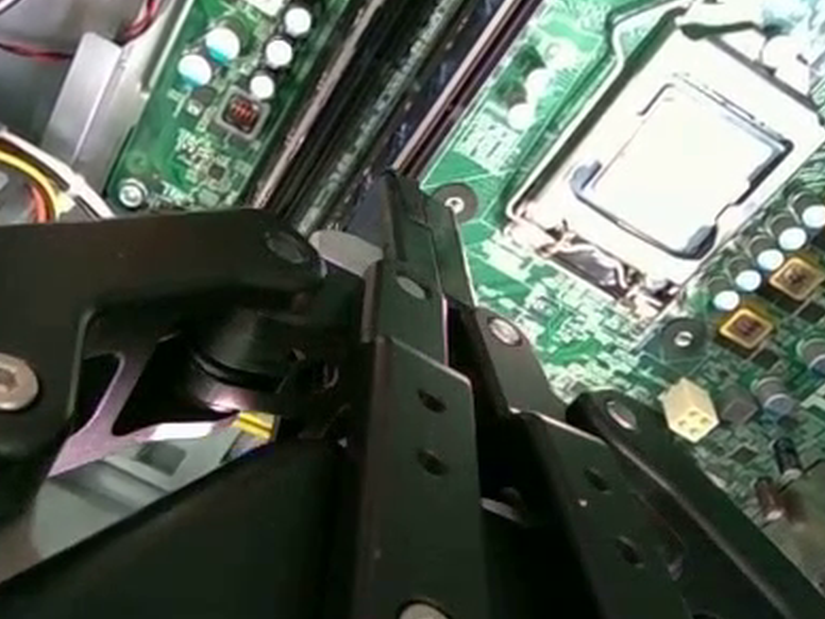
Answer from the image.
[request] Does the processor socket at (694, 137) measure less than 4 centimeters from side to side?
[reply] no
